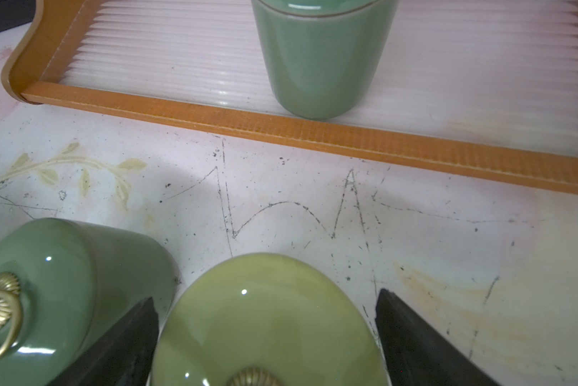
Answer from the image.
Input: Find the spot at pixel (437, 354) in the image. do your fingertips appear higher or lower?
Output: Higher
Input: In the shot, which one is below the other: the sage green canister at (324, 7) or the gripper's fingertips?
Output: The gripper's fingertips
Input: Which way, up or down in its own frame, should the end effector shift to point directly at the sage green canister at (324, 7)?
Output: Up
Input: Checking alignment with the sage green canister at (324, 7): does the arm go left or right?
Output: Right
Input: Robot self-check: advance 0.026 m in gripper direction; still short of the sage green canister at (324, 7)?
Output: Yes
